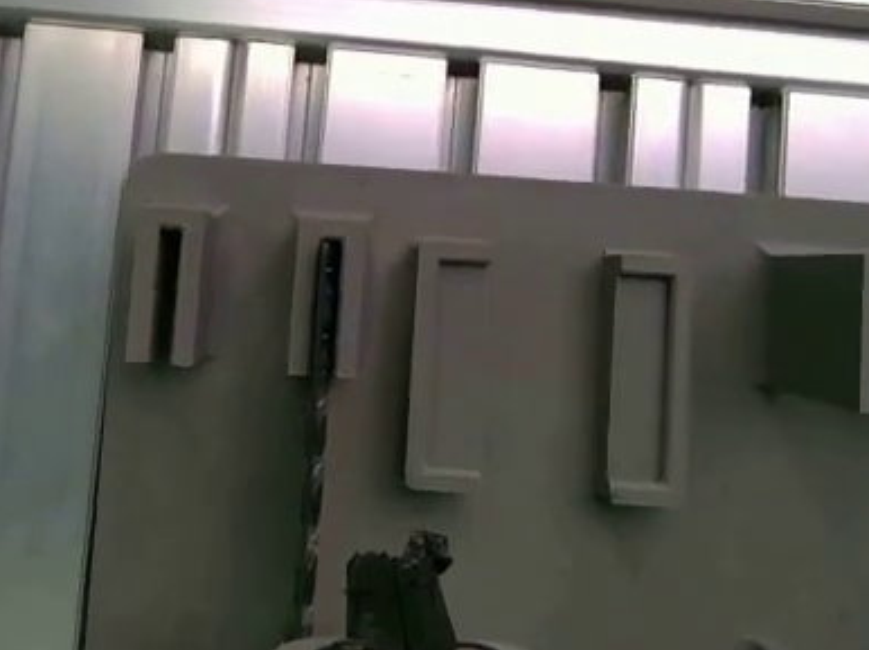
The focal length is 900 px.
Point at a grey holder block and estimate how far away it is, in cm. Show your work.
Position in the image: (647, 284)
Edges: (642, 504), (648, 255)
Span in the image = √((648 − 642)² + (504 − 255)²) = 249 px
Physical span ≈ 5.8 cm
Distance = focal length × physical span / span in the image = 900 × 5.8 / 249 = 21.0 cm
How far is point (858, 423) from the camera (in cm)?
21.8
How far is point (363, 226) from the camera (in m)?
0.199
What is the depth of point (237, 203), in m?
0.221
